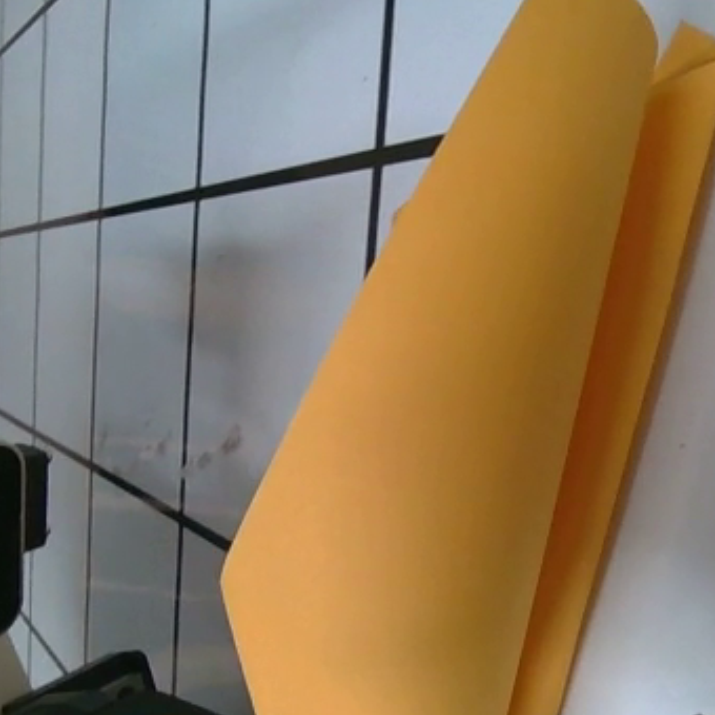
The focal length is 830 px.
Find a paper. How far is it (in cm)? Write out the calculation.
Location: (455, 451)
Opposite edges: (303, 403), (619, 491)
Apparent size = sqrt((619 - 303)**2 + (491 - 403)**2) = 328 px
Physical size ~ 4.8 cm
Depth = focal length * physical size / apparent size = 830 * 4.8 / 328 = 12.1 cm
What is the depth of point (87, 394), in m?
0.340
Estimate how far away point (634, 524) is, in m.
0.124
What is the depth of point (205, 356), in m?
0.246
